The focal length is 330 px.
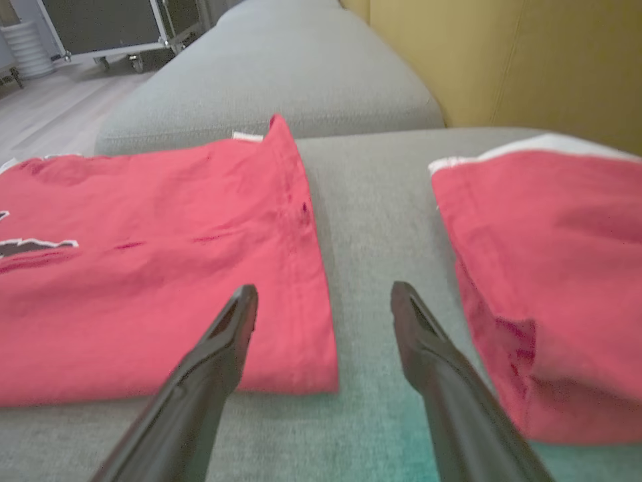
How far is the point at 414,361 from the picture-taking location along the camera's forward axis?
81mm

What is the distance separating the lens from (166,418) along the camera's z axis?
0.059 metres

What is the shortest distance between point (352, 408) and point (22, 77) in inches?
140.78

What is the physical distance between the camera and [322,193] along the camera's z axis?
9.18 inches

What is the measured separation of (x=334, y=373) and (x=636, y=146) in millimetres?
579

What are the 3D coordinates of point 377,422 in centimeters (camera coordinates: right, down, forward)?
(2.0, 6.6, 11.4)

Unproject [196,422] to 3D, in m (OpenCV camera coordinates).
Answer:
(-0.025, 0.036, 0.062)

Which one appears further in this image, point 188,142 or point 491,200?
point 188,142

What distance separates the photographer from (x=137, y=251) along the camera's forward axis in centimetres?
16.9

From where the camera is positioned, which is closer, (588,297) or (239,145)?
(588,297)

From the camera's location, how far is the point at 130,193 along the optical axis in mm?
234

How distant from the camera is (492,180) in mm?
170

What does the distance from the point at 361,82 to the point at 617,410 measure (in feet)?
1.728

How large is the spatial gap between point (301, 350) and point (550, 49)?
1.523ft

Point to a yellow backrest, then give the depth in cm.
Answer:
(560, 53), 39.0 cm

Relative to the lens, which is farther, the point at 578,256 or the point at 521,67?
the point at 521,67

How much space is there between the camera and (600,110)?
0.421 meters

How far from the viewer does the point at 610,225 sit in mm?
133
